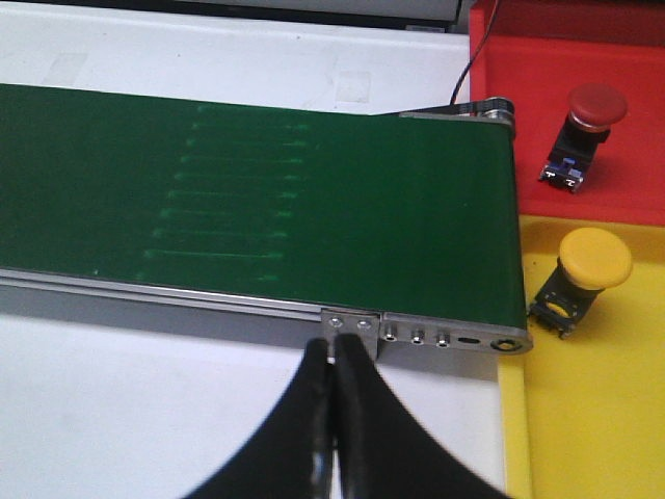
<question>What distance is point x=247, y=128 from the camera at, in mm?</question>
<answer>354 mm</answer>
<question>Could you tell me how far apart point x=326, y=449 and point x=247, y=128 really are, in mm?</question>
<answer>301 mm</answer>
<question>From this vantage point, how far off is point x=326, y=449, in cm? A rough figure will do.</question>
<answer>8 cm</answer>
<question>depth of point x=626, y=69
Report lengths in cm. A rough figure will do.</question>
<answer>48 cm</answer>
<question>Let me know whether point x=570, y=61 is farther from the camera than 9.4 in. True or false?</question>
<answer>True</answer>
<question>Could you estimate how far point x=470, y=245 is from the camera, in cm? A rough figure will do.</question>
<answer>30 cm</answer>
